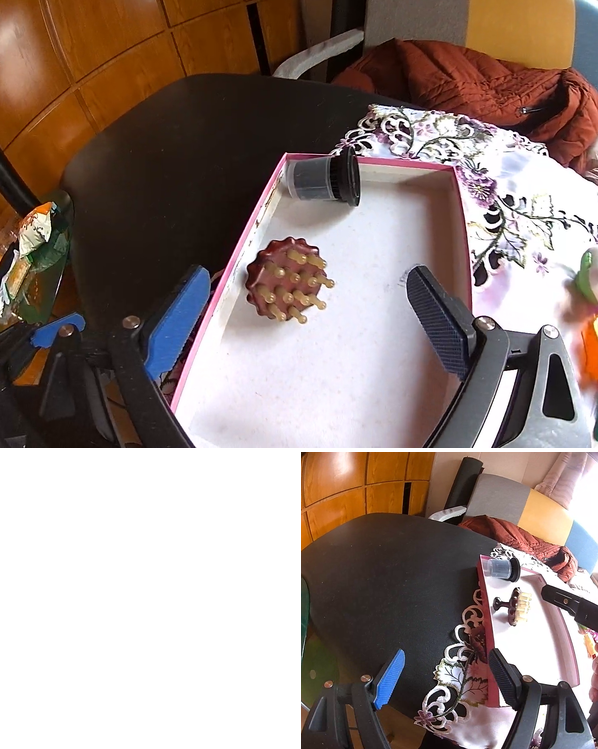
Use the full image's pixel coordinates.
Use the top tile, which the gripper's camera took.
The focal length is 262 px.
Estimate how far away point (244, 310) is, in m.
0.201
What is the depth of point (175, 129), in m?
0.454
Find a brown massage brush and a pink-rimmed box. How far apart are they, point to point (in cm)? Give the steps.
Brown massage brush: pixel (288, 288), depth ~ 17.1 cm
Pink-rimmed box: pixel (395, 236), depth ~ 23.0 cm
Offset in the image plane ~ 9.7 cm
Depth offset = 23.0 - 17.1 = 5.9 cm
Total distance = sqrt(offset in the image plane**2 + depth offset**2) = sqrt(9.7**2 + 5.9**2) = 11.4 cm
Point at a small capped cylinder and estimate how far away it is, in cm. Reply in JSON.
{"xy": [324, 181], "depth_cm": 24.1}
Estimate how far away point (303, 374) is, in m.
0.160
